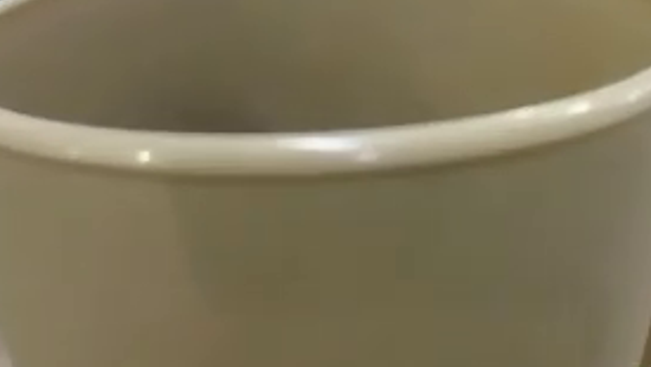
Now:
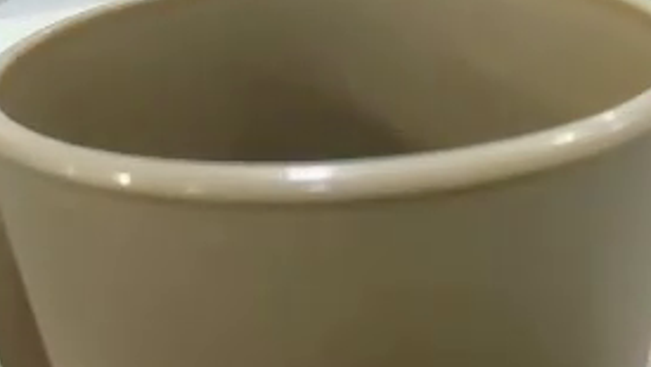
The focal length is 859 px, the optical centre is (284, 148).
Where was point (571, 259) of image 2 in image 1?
on the gripper
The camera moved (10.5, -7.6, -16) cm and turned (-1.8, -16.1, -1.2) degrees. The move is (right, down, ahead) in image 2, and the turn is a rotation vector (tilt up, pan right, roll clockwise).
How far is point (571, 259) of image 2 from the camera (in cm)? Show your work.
In image 1: it moves with the camera, so can't triangulate
Depth: about 7.2 cm
